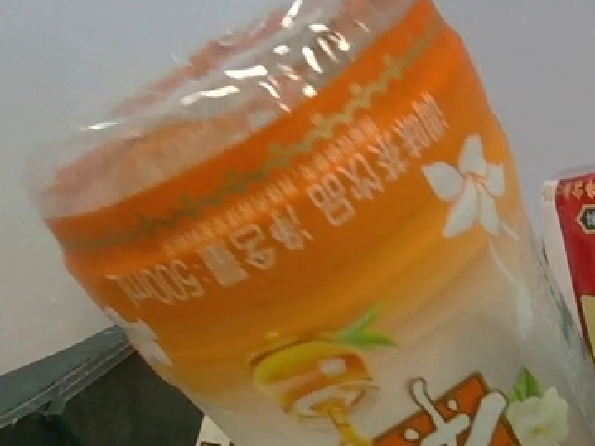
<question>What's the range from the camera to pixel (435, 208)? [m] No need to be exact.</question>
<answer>Roughly 0.09 m.</answer>
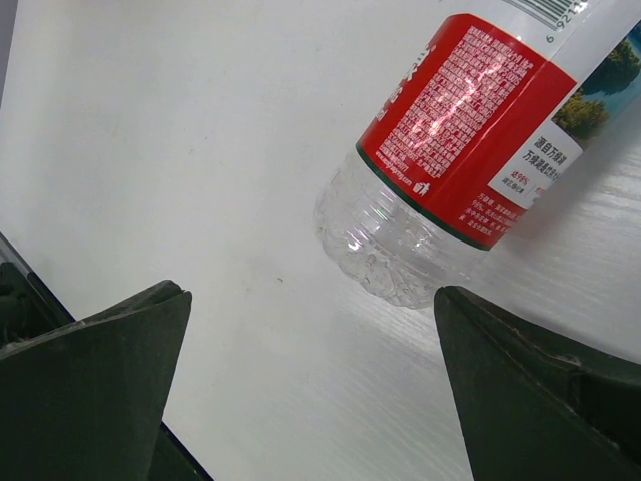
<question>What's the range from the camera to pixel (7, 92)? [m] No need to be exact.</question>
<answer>Roughly 0.57 m.</answer>
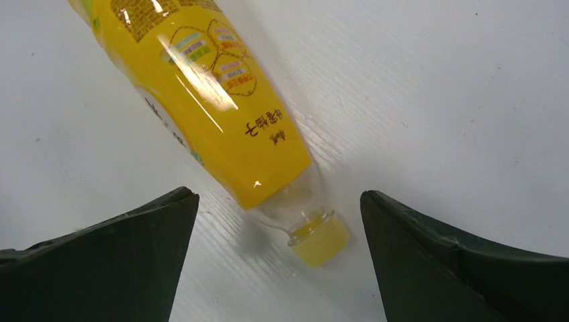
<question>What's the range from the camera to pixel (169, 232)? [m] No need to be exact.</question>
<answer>Roughly 0.12 m.</answer>
